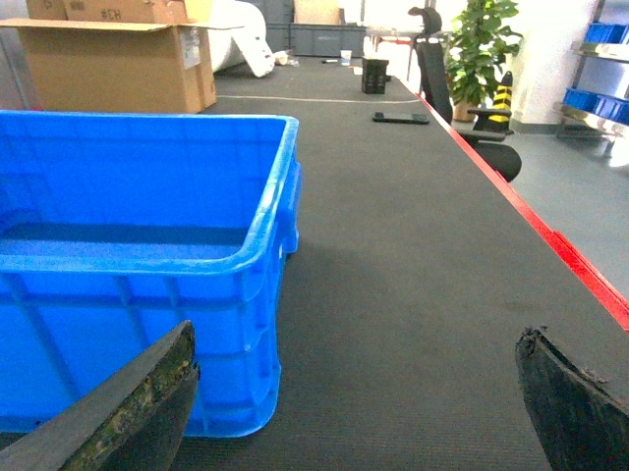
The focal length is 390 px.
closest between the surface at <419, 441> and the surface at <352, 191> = the surface at <419, 441>
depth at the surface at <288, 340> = 40.2 cm
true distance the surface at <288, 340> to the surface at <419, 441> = 15.5 cm
